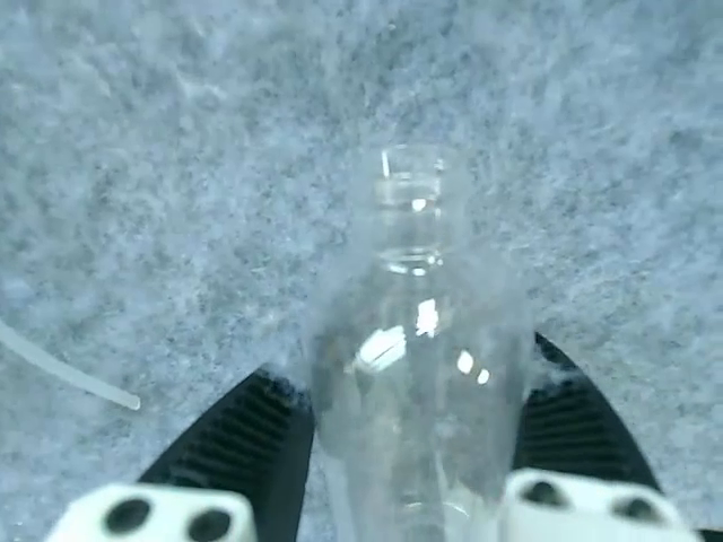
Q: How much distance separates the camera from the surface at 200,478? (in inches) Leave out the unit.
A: 3.3
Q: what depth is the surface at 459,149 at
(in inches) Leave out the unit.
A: 3.9
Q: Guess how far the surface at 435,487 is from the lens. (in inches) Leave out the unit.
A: 4.3
